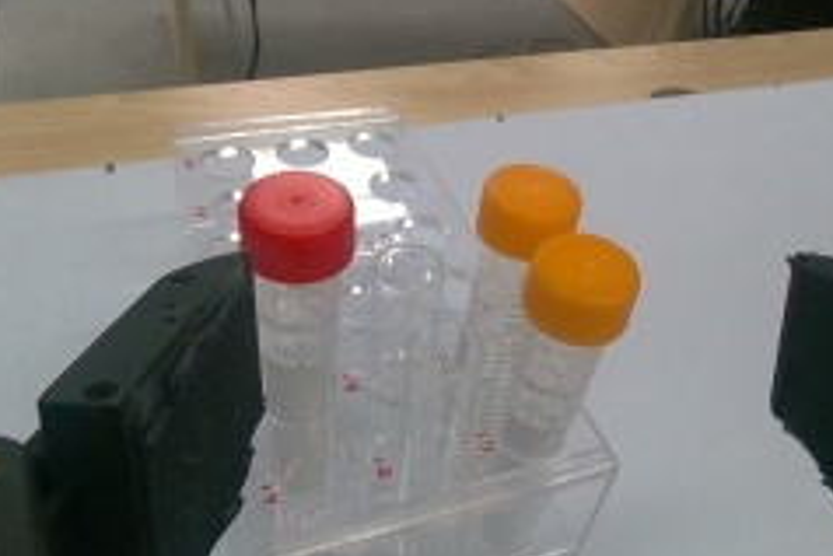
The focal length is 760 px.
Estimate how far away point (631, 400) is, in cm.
27.8
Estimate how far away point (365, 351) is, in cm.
18.9
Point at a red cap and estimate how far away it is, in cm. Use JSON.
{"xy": [295, 204], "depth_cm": 13.6}
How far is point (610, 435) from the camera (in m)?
0.27
